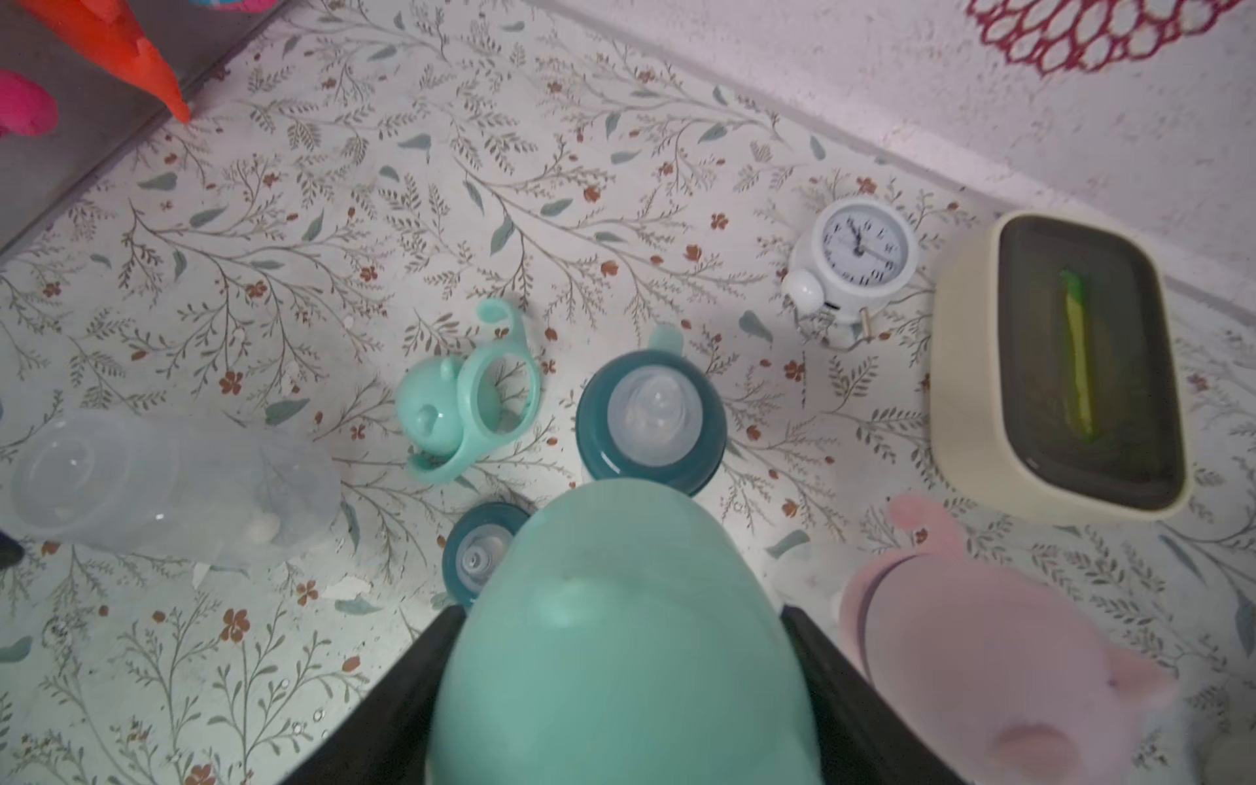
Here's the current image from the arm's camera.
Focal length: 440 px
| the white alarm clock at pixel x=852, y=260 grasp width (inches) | 4.2 |
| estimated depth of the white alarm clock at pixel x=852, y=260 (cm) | 34.6 |
